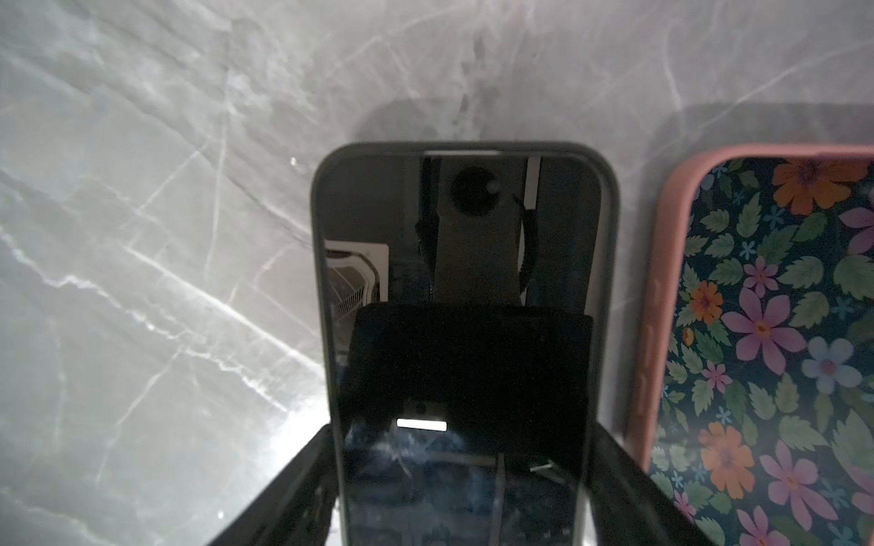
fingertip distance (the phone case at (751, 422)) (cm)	9
